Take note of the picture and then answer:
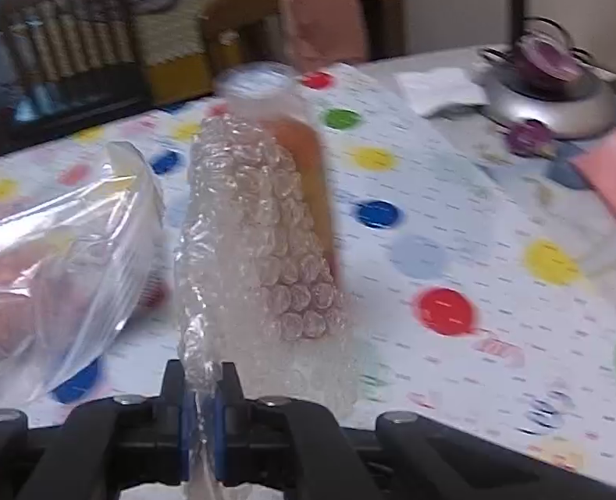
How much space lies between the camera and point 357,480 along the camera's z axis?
7.9 cm

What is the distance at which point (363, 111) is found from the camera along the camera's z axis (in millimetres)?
632

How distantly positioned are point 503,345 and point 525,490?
315 mm

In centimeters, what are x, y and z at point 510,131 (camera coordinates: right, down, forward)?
(20.5, -11.5, 55.1)

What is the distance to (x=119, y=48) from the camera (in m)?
1.758

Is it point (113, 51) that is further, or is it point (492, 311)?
point (113, 51)

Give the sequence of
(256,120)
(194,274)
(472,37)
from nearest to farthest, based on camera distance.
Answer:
(194,274) < (256,120) < (472,37)

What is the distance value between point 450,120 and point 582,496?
1.861 feet

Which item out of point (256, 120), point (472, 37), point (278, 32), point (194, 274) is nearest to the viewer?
point (194, 274)

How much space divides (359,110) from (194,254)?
509 mm

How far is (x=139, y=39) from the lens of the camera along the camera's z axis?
5.842 ft

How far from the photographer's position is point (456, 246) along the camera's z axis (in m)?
0.450

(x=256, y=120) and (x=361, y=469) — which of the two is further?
(x=256, y=120)

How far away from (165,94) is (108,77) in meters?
0.296

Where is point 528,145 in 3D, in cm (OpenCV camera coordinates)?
(21.5, -9.8, 52.8)

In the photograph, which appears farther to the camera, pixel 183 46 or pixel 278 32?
pixel 183 46

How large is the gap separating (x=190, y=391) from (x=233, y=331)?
26mm

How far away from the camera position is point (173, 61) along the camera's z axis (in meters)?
1.888

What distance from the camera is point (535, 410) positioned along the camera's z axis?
328 millimetres

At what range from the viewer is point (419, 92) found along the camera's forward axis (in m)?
0.653

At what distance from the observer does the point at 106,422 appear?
0.301ft

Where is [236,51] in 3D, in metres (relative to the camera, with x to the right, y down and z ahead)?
(-0.131, -0.389, 1.091)

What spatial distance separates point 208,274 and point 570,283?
1.101 ft
